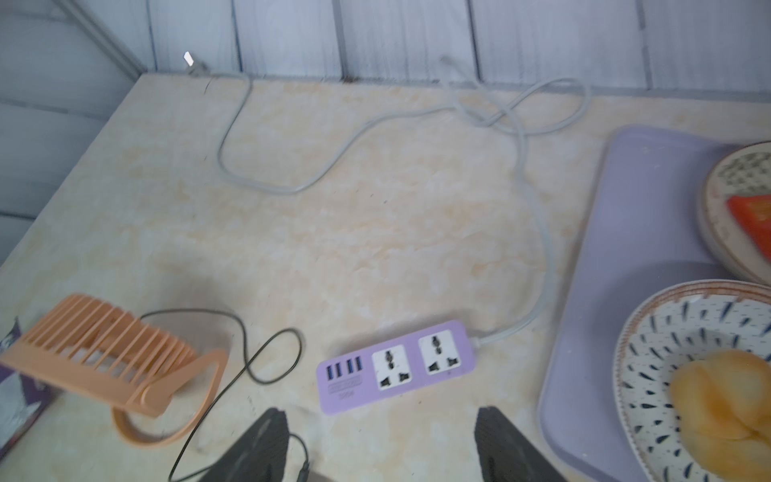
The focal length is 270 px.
The TCP must translate sideways to align with the patterned plate at (x=697, y=318), by 286 mm to the right.
Centering the tool tip on the power strip calls for a sideways translation of 27 mm to the right.
In the gripper's forward direction, the gap from the tips to the power strip measures 127 mm.
Only counting the approach direction, the patterned plate at (x=697, y=318) is forward of the fingertip plane by 134 mm.
